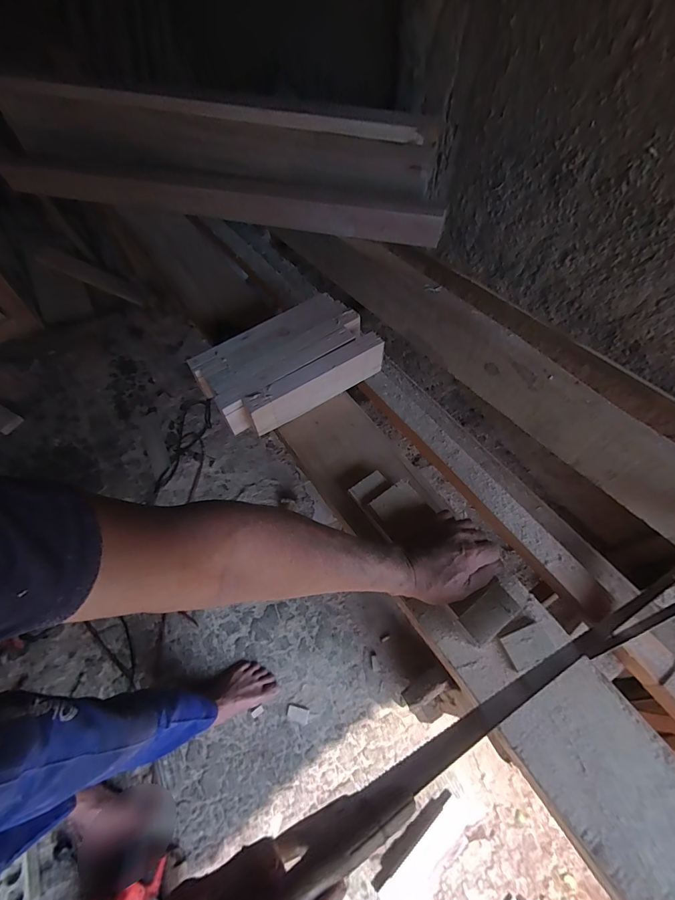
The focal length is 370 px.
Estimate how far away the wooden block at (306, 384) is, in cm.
61.9
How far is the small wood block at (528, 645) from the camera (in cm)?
44.2
